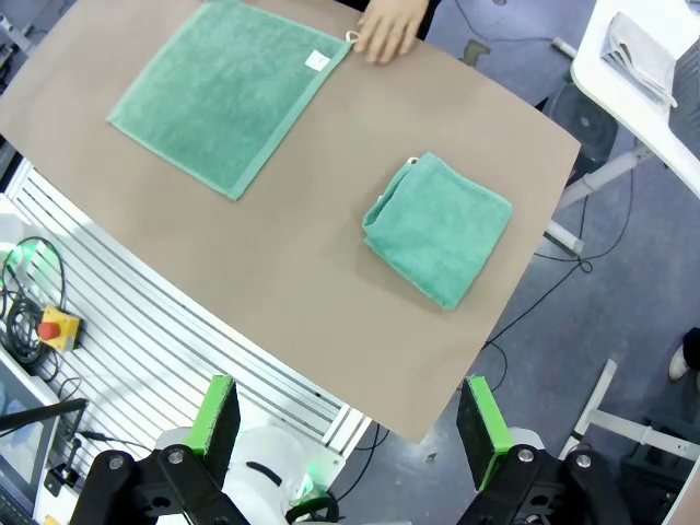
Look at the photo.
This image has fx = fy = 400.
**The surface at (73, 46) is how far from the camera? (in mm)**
About 640 millimeters.

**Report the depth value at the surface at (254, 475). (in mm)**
About 481 millimeters.

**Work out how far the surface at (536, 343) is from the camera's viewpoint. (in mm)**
About 1464 millimeters.

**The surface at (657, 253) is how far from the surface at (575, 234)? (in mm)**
About 509 millimeters.

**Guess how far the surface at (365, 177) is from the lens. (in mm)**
About 605 millimeters.

